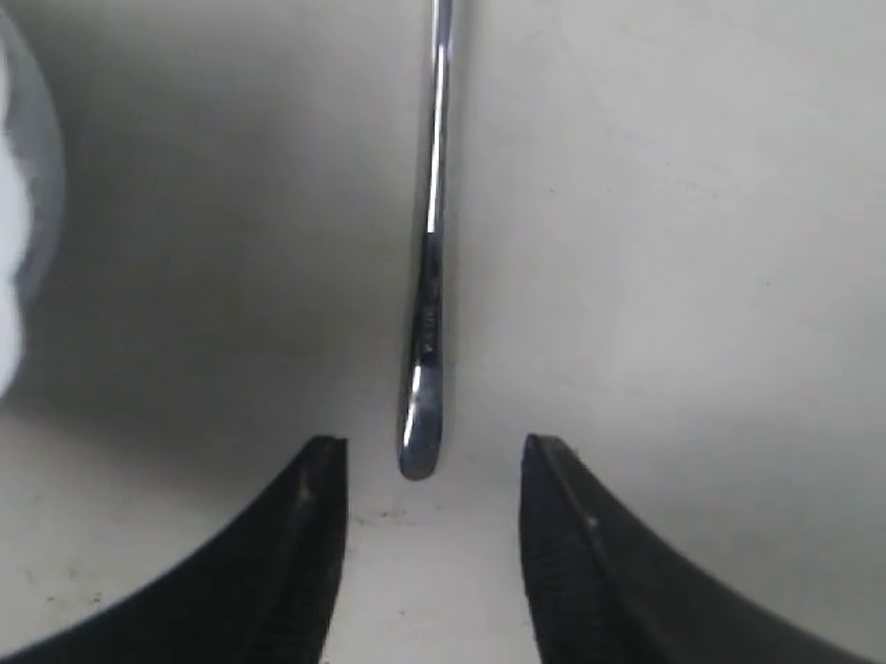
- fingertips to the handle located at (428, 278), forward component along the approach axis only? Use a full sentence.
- The along-axis distance from the fingertips to the handle located at (428, 278) works out to 2.0 in.
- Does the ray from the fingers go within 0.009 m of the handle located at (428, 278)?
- no
